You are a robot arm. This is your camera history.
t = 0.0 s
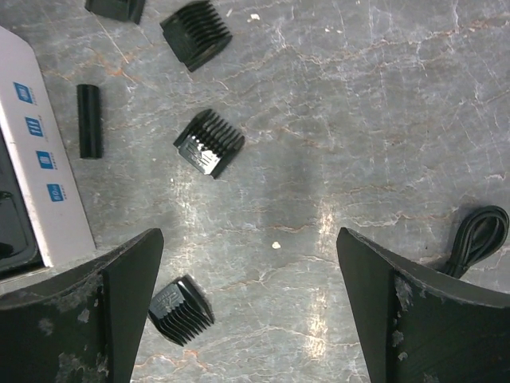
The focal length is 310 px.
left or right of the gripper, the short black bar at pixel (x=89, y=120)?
left

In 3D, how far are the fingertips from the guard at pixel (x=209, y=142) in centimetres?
14.5

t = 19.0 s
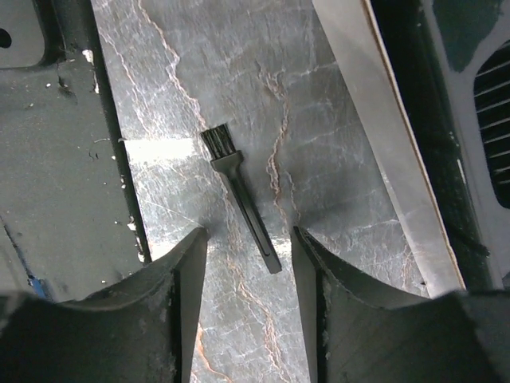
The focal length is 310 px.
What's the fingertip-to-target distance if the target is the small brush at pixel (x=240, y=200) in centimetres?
1.9

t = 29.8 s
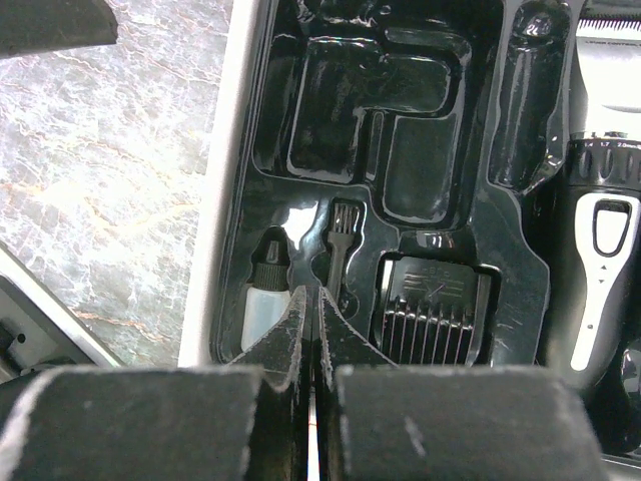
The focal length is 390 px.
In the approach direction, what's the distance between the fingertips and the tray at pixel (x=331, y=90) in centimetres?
12.4

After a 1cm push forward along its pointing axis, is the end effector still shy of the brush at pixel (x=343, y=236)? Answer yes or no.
yes

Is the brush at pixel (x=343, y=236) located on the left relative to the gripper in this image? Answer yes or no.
no

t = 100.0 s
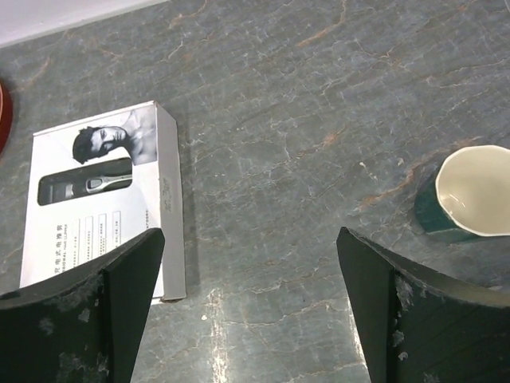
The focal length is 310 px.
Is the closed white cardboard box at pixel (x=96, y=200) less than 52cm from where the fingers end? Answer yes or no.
yes

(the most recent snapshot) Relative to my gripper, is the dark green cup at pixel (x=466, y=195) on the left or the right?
right

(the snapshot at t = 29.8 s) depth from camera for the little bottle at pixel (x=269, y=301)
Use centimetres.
17.9

